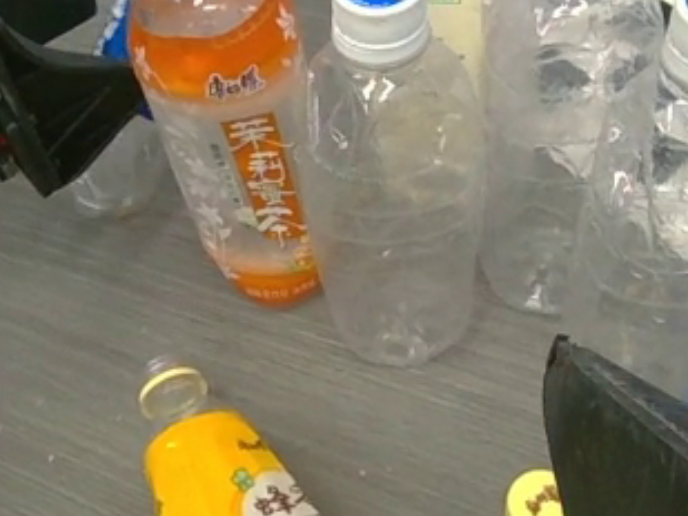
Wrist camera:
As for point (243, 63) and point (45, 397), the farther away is point (45, 397).
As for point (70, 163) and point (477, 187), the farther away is point (70, 163).
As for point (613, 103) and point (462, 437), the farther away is point (462, 437).
